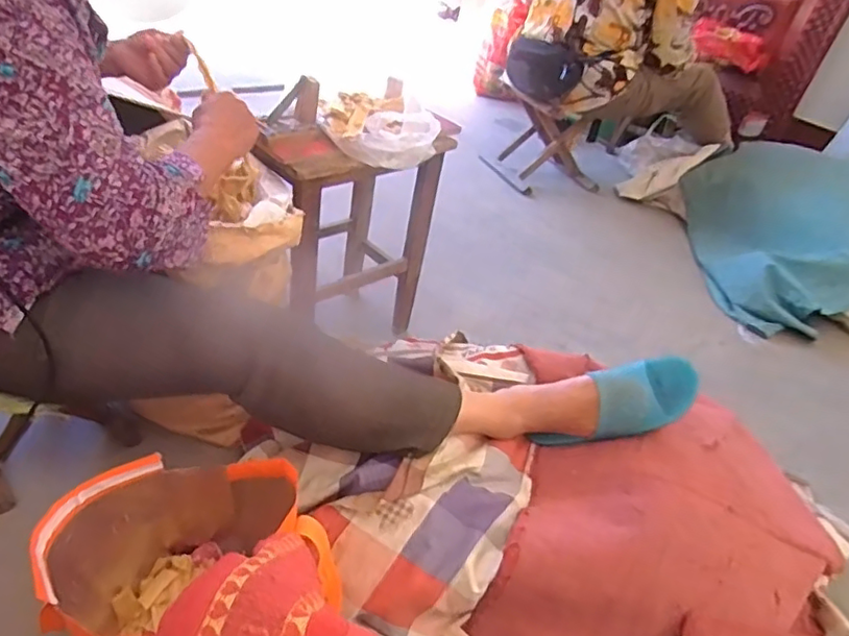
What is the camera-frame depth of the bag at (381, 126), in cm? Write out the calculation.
Edges: (320, 123), (437, 137)
Actual span across the line of sight ≈ 19.5 cm
Span in the image = √((437 - 320)² + (137 - 123)²) = 118 px
Focal length ≈ 620 px
Depth = focal length × actual span / span in the image = 620 × 19.5 / 118 = 102.5 cm
